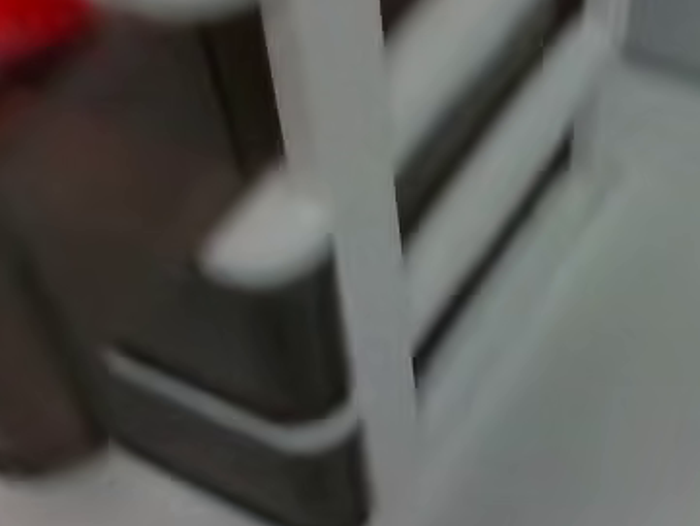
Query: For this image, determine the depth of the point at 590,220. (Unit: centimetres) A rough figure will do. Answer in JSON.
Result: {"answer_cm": 54}
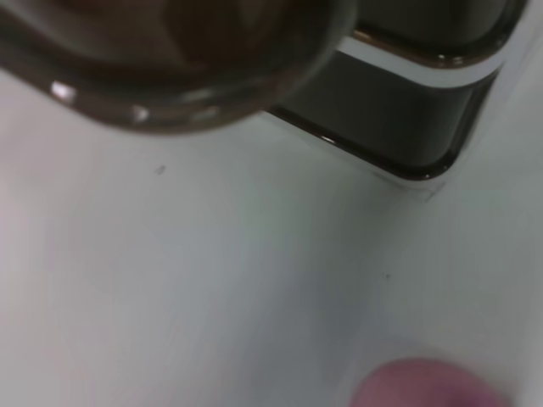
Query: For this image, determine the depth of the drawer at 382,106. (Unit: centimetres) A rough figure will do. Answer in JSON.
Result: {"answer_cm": 19}
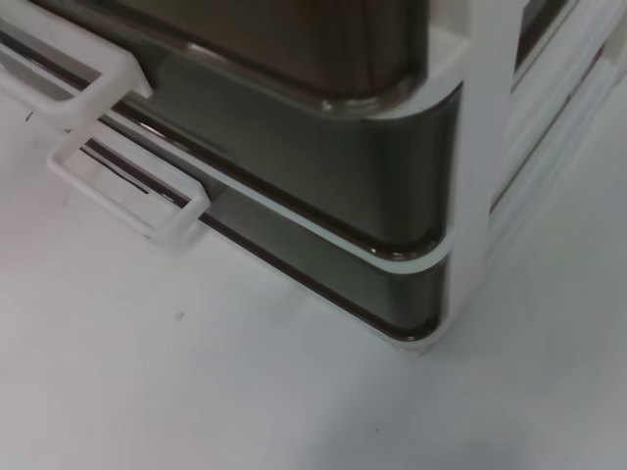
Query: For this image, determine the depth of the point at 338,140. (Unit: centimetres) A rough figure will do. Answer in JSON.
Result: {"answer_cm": 17}
